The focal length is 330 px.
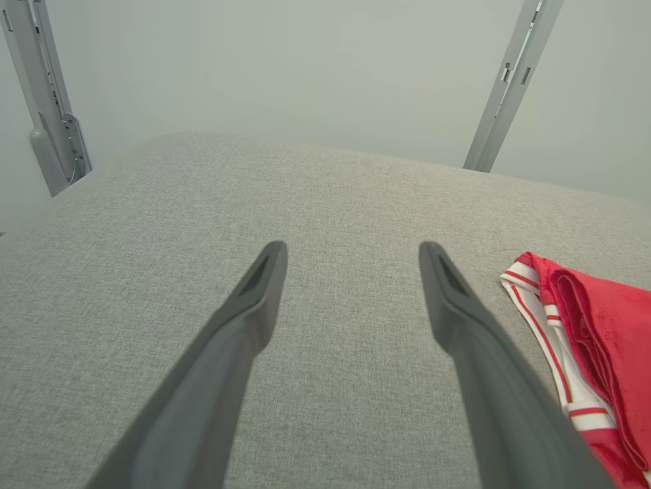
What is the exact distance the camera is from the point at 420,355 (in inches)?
8.88

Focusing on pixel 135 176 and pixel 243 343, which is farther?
pixel 135 176

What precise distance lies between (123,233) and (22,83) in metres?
0.621

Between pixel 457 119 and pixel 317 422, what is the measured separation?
748mm

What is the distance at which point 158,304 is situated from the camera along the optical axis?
236 mm

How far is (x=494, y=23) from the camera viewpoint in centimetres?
62.7

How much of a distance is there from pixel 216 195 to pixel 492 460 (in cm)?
33.4

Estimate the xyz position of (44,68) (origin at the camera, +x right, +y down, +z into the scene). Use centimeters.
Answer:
(-61.7, -38.6, 70.9)

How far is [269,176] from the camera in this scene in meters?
0.391

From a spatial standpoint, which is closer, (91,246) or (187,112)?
(91,246)

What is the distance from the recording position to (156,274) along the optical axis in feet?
0.837

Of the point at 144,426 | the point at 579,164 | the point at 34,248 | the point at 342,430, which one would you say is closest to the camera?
the point at 144,426

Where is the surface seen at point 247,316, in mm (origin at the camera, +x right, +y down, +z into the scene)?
(-18, 17, 78)

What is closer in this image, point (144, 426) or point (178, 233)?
point (144, 426)

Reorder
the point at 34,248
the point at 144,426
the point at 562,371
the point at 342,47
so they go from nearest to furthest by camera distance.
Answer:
the point at 144,426, the point at 562,371, the point at 34,248, the point at 342,47

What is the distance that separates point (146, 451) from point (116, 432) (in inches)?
6.47

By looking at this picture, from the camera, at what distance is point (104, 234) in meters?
0.287

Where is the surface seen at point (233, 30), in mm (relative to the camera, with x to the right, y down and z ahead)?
(-193, -449, 678)

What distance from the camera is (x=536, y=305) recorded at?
0.868 ft

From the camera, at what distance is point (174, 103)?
2.546ft

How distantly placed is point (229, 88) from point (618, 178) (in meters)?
0.988

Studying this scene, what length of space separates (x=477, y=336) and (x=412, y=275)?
0.695 ft

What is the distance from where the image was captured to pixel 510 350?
67 millimetres
